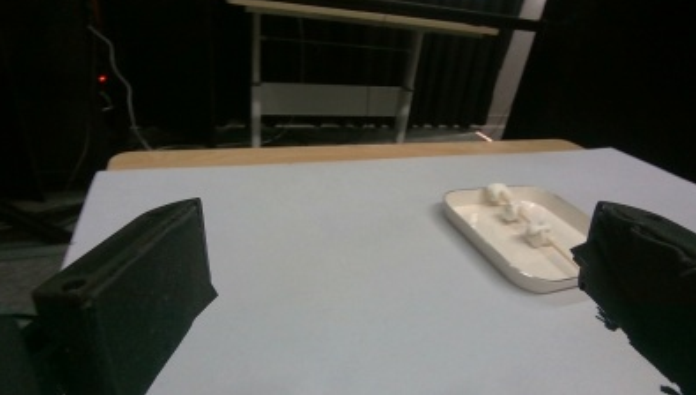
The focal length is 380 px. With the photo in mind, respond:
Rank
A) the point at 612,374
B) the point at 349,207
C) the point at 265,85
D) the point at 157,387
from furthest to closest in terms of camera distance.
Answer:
the point at 265,85 > the point at 349,207 > the point at 612,374 > the point at 157,387

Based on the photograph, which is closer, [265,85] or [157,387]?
[157,387]

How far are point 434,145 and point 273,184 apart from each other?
32.6 cm

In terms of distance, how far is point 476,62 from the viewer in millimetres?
2304

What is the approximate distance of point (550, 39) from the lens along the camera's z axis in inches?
49.78

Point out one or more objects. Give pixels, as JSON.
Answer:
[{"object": "tray", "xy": [478, 226]}]

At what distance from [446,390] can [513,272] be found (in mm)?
125

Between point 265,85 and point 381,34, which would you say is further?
point 381,34

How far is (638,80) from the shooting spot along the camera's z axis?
3.219 ft

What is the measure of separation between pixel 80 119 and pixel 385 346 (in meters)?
1.36

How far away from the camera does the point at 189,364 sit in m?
0.22

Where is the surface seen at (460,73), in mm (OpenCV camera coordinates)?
(686, -754, 2304)

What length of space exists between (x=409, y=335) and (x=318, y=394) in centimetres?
7.5

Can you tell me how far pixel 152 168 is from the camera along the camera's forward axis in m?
0.46

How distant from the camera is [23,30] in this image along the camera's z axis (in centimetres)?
108.0

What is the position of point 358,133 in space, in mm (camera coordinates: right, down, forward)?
(64, -377, 2250)

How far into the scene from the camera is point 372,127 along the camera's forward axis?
2.31 metres

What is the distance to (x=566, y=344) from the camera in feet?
0.87
